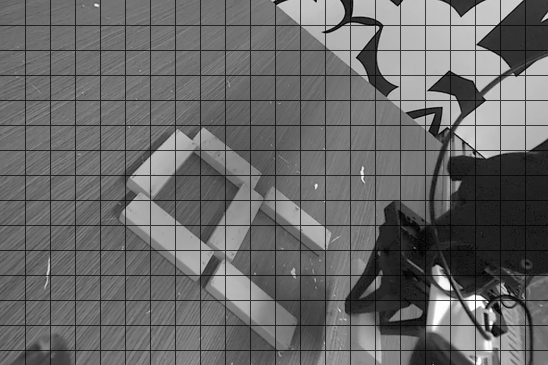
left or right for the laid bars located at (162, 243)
left
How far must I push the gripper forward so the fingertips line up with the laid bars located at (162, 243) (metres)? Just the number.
0.194
